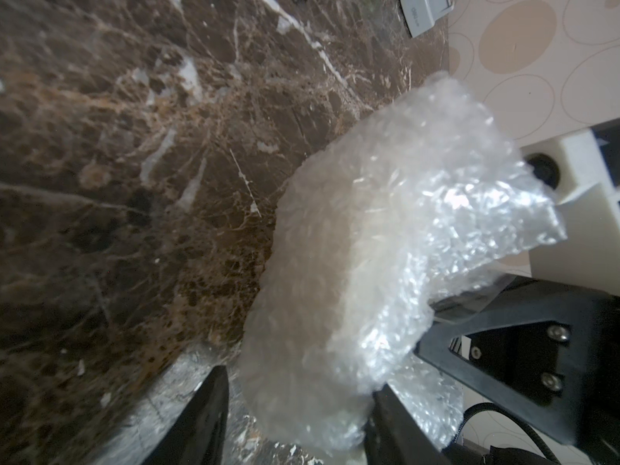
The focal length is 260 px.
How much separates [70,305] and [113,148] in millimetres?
49

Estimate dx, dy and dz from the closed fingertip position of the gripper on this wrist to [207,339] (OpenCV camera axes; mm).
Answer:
(-38, -7, 16)

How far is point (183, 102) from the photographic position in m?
0.102

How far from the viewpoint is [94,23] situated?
0.258 ft

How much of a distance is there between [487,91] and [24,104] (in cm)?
65.8

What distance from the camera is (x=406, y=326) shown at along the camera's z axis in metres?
0.076

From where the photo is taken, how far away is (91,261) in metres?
0.078

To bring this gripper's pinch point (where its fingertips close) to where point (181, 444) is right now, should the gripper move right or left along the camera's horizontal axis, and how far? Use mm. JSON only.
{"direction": "left", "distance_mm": 24}

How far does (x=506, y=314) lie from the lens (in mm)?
128

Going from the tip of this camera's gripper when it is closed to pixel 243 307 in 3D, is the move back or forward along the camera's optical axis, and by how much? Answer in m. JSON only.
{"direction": "forward", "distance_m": 0.031}

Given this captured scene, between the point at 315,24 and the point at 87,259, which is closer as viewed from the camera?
the point at 87,259

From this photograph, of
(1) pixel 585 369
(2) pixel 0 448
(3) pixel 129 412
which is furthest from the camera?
(1) pixel 585 369

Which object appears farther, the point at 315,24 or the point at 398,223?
the point at 315,24

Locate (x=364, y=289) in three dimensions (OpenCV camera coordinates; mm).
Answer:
(14, 14, 71)

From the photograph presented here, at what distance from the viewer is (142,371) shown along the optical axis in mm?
90

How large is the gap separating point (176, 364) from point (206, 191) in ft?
0.221

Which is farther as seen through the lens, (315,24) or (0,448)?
(315,24)

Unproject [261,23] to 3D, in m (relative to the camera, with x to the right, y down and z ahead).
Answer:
(-0.026, -0.102, 0.135)

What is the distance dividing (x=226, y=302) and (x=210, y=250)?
25mm

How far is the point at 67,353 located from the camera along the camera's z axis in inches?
2.90

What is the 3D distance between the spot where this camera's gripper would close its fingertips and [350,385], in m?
0.033

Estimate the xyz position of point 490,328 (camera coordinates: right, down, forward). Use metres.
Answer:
(0.084, 0.042, 0.128)

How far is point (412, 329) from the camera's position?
7.8cm

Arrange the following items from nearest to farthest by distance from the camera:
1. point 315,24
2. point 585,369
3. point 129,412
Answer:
point 129,412, point 585,369, point 315,24

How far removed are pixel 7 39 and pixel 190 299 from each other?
91mm

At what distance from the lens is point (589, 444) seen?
0.123 m

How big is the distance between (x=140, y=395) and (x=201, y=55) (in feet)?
0.420
